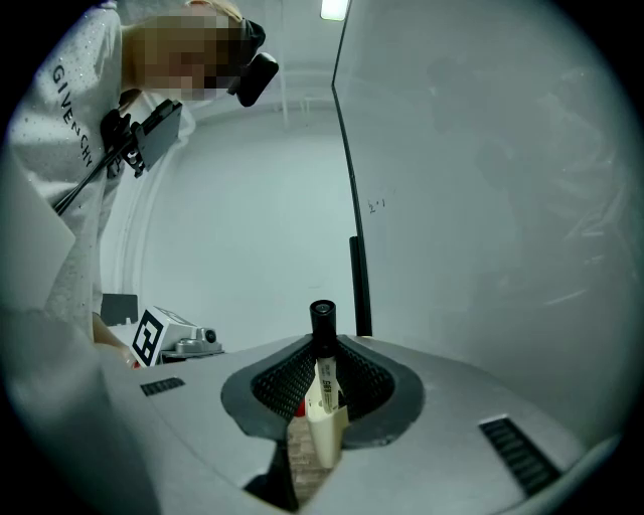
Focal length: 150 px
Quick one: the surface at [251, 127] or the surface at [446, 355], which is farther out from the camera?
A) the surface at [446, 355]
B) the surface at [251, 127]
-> B
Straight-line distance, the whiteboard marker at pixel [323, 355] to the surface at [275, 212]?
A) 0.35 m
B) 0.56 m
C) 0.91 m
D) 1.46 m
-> D
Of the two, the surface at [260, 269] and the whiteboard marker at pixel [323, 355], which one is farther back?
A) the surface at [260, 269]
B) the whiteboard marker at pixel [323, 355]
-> A
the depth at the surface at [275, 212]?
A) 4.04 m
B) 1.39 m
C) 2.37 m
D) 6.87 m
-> B
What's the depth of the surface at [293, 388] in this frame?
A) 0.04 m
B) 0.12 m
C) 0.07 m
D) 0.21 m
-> C
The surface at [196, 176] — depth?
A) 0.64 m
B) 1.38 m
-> B
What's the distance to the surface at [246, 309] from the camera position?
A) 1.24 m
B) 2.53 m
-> A
